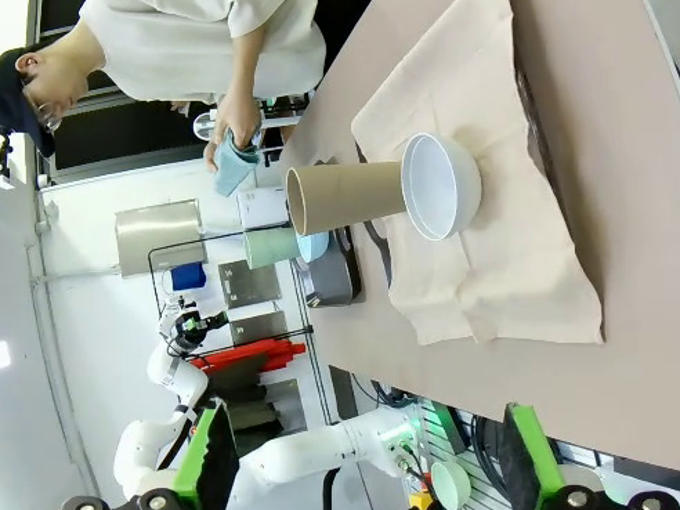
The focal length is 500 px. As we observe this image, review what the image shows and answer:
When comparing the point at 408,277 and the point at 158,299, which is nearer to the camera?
the point at 408,277

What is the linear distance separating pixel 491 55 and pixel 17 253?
4.11 metres

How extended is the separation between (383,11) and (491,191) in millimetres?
327

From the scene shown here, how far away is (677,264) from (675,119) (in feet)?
0.34

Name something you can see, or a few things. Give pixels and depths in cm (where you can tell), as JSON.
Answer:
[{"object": "beige cloth mat", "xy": [520, 252], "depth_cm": 45.5}, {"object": "mauve worktop", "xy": [644, 210], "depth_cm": 32.3}, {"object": "greyish-white round bowl", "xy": [444, 187]}, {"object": "tall taupe-brown tumbler", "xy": [347, 199], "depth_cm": 58.4}]

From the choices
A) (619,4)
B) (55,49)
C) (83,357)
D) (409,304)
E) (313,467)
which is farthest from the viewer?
(83,357)

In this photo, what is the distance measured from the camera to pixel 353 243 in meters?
0.94

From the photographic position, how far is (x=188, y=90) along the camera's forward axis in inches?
41.94

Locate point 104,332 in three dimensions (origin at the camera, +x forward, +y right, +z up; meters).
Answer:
(4.241, -2.171, -0.693)

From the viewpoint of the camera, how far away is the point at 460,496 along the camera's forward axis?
918 mm

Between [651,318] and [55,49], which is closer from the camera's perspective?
[651,318]

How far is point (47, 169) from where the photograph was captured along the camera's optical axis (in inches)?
162.02

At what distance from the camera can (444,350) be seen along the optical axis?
0.67 metres

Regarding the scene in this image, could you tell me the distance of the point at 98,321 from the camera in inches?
166.54

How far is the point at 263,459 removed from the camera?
1.09m

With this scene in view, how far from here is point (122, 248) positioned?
170.16 inches

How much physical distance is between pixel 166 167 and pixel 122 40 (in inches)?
148.54

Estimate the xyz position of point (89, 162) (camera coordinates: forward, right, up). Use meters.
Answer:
(4.263, -2.349, 0.882)
